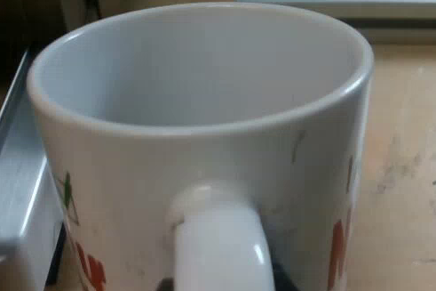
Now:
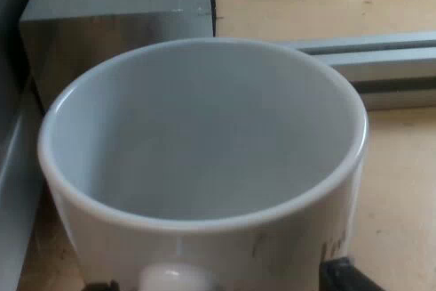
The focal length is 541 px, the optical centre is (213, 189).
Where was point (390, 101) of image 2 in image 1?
[374, 39]
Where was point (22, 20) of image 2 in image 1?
out of view
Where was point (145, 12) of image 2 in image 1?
out of view
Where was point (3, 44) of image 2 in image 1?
out of view
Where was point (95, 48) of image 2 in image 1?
out of view
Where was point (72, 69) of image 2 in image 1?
out of view
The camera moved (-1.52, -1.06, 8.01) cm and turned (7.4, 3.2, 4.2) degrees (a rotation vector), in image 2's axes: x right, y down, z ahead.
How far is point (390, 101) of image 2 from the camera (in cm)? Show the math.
In image 1: (374, 39)
Lens distortion: small
Corrected for the turn = (374, 39) rotated by (-7.4, -3.2, -4.2) degrees = (329, 104)
Shift in x = 329 - 390 = -61 px
Pixels from centre = 329 - 213 = 116 px
Depth = (focal length * move right - pixels from centre * move ahead) / shift = (541 * (-1.52) - 116 * 8.01) / (-61) = (-822.32 - 929.16) / (-61) = -1751.48 / (-61) = 28.7 cm
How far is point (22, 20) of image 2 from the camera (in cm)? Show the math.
In image 1: out of view, so can't triangulate
Estimated depth ~ 21.5 cm
